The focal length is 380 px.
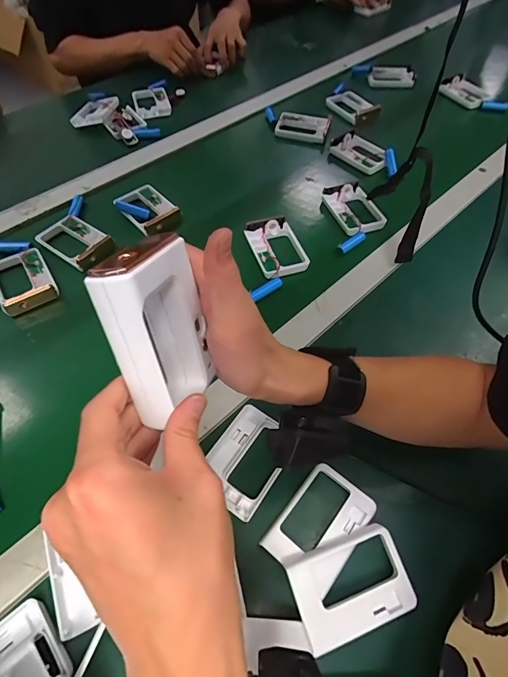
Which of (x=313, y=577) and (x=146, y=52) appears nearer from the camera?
(x=313, y=577)

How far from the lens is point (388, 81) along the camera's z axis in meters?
0.892

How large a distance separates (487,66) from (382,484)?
1198 millimetres

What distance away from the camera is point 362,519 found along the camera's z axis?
34.1 centimetres

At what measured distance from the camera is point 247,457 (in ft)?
1.222

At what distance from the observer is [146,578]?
0.488ft

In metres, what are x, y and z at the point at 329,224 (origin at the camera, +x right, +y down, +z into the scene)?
(0.117, -0.177, 0.599)

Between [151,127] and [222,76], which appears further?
[222,76]

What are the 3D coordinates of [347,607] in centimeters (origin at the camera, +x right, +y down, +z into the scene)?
(7.3, 21.1, 30.1)

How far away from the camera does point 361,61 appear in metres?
0.911

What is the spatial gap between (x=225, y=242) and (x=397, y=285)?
0.406 meters

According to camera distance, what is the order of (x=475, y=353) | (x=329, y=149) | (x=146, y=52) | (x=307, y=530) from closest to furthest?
(x=307, y=530), (x=475, y=353), (x=329, y=149), (x=146, y=52)

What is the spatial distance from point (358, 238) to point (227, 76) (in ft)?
2.121

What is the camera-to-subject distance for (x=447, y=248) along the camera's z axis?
556 mm

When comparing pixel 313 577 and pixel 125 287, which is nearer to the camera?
pixel 125 287

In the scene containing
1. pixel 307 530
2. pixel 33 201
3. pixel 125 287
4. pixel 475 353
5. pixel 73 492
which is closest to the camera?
pixel 73 492

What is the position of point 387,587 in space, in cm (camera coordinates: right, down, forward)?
(10.8, 20.0, 30.9)

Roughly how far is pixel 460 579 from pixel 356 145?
0.703 meters

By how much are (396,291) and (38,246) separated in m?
0.508

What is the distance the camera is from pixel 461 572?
0.345m

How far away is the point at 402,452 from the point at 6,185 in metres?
0.819

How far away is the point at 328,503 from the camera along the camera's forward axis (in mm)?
354

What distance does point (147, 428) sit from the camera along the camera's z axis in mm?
218
